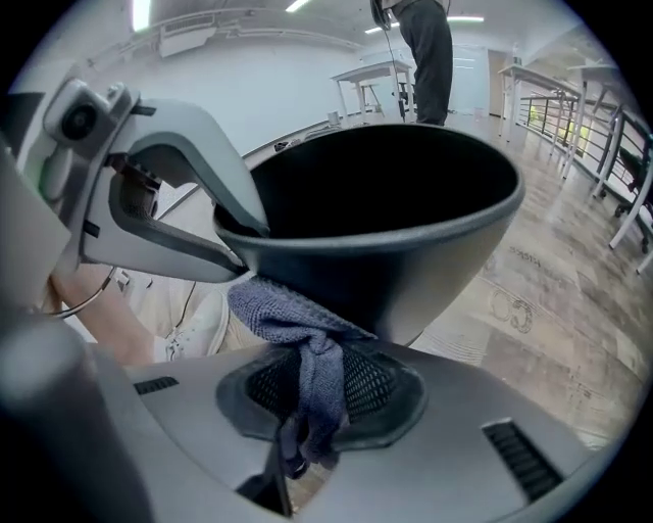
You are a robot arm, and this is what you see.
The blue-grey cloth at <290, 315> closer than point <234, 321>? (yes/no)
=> Yes.
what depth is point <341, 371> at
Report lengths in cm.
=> I'd estimate 8.3 cm.
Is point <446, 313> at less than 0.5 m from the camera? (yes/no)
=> Yes.
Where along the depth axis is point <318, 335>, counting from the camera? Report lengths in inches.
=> Depth: 3.5 in.
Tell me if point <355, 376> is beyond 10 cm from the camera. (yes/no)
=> No.
